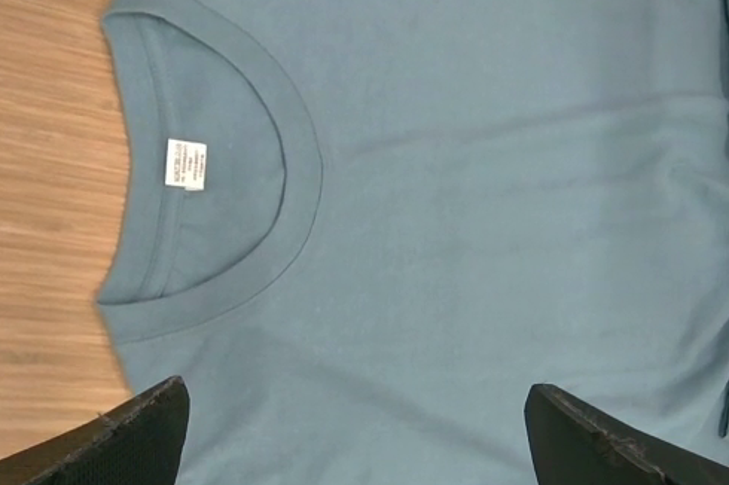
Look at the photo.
How wide is the white label from the gripper's point of view? Answer in m.
Answer:
0.020 meters.
i need the depth for the dusty blue-grey t-shirt
Answer in m.
Answer:
0.411 meters.
Can you estimate how far the dusty blue-grey t-shirt at (497, 176) is from the white label at (186, 156)? Answer in m.
Answer:
0.210 meters.
